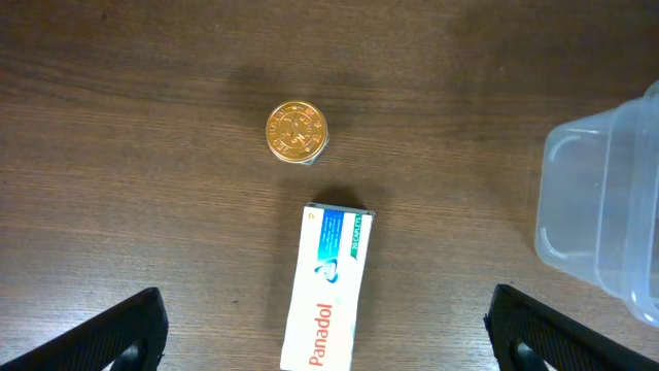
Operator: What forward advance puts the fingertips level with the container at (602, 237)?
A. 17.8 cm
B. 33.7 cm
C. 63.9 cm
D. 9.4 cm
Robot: D.
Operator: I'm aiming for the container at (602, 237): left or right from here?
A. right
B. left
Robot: A.
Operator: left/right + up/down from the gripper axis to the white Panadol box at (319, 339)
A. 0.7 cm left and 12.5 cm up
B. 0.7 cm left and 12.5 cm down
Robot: B.
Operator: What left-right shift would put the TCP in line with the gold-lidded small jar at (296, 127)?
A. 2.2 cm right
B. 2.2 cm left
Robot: B.
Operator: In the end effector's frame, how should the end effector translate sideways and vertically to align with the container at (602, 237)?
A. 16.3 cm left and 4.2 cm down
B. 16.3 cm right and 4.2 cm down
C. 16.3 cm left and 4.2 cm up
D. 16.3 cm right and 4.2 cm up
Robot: B.
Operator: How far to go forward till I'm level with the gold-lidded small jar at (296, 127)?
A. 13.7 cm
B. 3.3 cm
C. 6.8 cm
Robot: A.
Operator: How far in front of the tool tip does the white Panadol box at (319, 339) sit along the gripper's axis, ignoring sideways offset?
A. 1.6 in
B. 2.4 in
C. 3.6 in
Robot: C.
